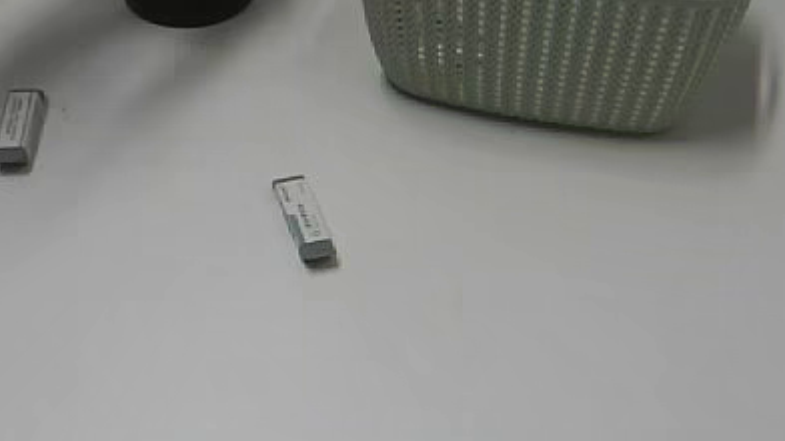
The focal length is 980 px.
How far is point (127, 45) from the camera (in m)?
0.558
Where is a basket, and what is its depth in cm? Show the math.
Location: (571, 21)
Opposite edges: (367, 24), (737, 24)
Size in pixels = 737 − 367 = 370 px
Actual size ≈ 18.6 cm
Distance = focal length × actual size ÷ size in pixels = 980 × 18.6 ÷ 370 = 49.3 cm
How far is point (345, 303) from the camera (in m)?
0.447
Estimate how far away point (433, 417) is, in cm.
41.1
